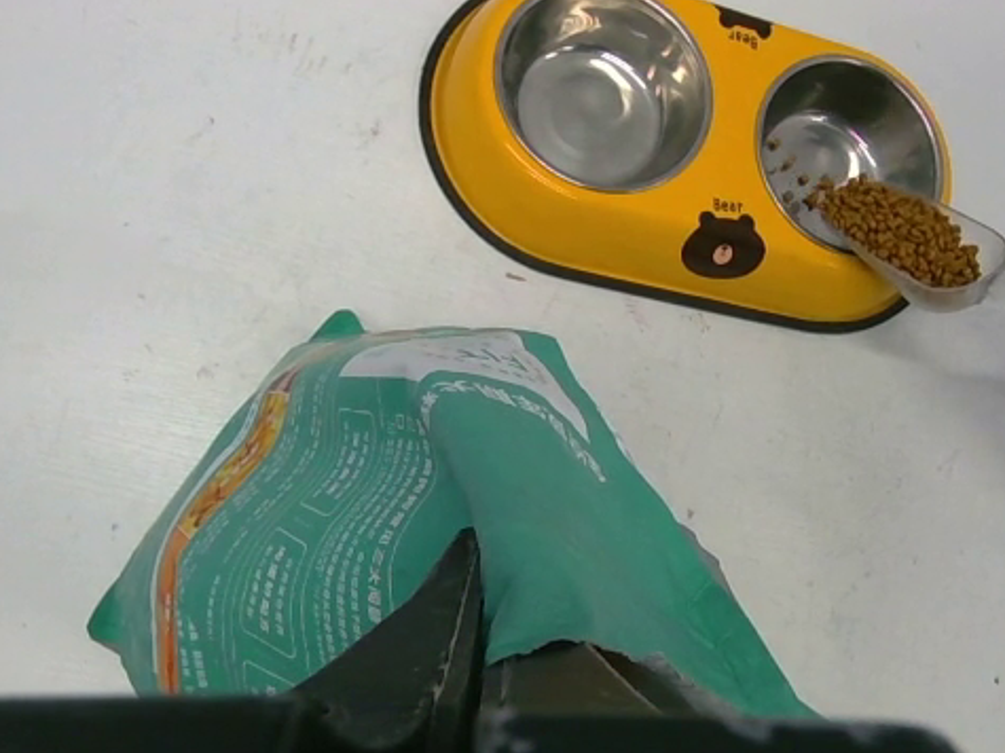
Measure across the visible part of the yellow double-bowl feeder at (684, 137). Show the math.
Actual size ~ 18.8 cm
Edges: (638, 290), (723, 9)
Apparent size = sqrt((723 - 638)**2 + (290 - 9)**2) = 294 px
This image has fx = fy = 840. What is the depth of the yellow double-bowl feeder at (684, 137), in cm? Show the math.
Depth = focal length * actual size / apparent size = 840 * 18.8 / 294 = 53.7 cm
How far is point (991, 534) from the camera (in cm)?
57.7
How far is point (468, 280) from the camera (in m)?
0.52
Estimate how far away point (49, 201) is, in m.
0.46
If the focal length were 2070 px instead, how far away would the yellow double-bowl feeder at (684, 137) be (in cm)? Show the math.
Depth = focal length * actual size / apparent size = 2070 * 18.8 / 294 = 132.4 cm
